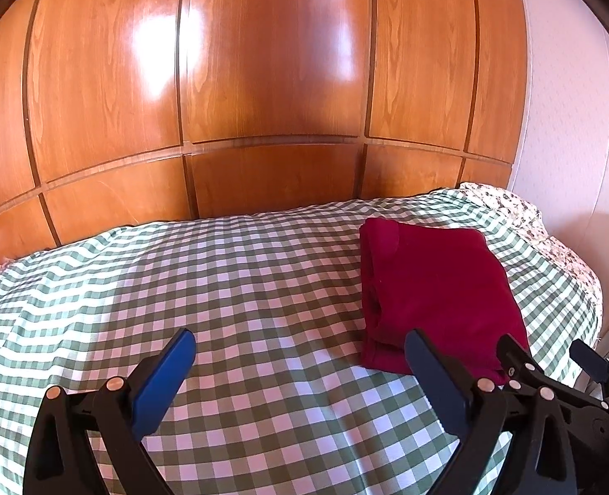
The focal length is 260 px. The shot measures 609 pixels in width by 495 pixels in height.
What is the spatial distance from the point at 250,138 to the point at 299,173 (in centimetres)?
13.2

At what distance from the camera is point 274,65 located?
0.40 m

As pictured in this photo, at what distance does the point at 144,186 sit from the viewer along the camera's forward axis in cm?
44.1

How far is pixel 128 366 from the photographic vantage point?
0.20 metres

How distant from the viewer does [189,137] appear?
0.43m

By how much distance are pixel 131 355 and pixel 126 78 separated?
0.47 m

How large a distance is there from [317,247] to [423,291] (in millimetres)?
195

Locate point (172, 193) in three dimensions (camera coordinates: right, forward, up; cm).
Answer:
(-27.2, 47.2, 11.5)

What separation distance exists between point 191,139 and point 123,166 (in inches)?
6.10

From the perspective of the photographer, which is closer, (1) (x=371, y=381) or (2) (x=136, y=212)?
(1) (x=371, y=381)

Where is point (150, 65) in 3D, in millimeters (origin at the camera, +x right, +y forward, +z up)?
(-278, 318, 342)

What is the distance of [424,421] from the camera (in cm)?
17.0

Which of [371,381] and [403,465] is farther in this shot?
[371,381]

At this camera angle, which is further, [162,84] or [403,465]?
[162,84]

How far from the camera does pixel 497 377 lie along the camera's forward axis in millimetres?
172

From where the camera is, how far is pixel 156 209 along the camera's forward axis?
1.559 feet

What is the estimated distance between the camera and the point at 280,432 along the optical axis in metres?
0.17

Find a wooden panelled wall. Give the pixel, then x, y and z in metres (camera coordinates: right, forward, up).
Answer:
(257, 106), at (-0.088, 0.435, 0.273)
